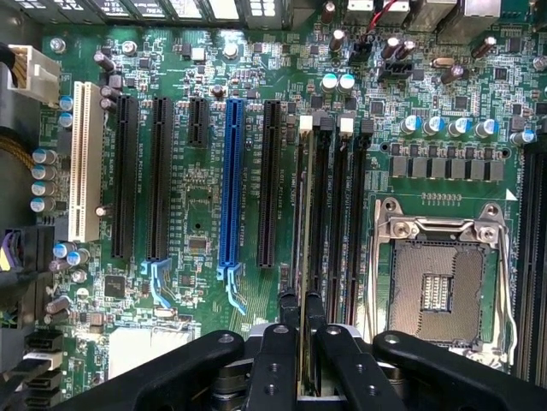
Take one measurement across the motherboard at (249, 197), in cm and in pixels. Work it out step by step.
Actual span: about 27.1 cm
Endpoints: (37, 210), (522, 181)
Apparent span = sqrt((522 - 37)^2 + (210 - 181)^2) = 486 px
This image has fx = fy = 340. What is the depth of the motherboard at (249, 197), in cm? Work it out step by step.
Depth = focal length * actual span / apparent span = 340 * 27.1 / 486 = 19.0 cm
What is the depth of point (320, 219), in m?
0.186
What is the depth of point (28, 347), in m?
0.191
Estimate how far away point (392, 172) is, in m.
0.184
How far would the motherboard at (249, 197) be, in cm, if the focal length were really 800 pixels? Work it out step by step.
Depth = focal length * actual span / apparent span = 800 * 27.1 / 486 = 44.6 cm
